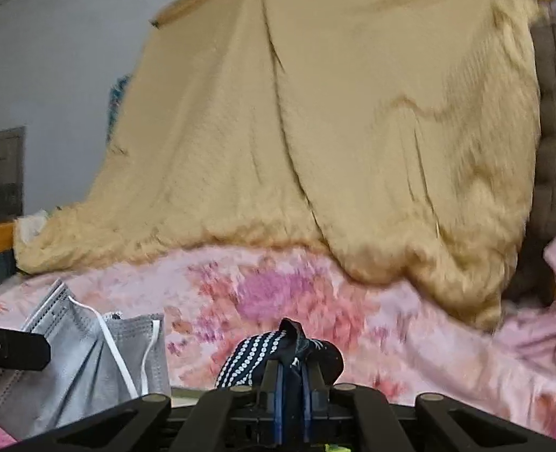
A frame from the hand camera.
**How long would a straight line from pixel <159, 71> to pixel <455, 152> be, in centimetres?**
Approx. 93.2 cm.

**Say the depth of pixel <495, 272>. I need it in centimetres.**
Approx. 61.1 cm.

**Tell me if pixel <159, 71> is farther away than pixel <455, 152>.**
Yes.

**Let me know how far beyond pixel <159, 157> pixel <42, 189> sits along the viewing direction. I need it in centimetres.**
Approx. 36.0 cm.

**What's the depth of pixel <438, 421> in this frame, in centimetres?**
Approx. 7.1 cm.

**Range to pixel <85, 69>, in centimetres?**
Approx. 135.7 cm.

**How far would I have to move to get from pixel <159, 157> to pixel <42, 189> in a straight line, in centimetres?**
Approx. 72.8 cm.

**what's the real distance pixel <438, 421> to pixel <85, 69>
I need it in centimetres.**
Approx. 164.9 cm.

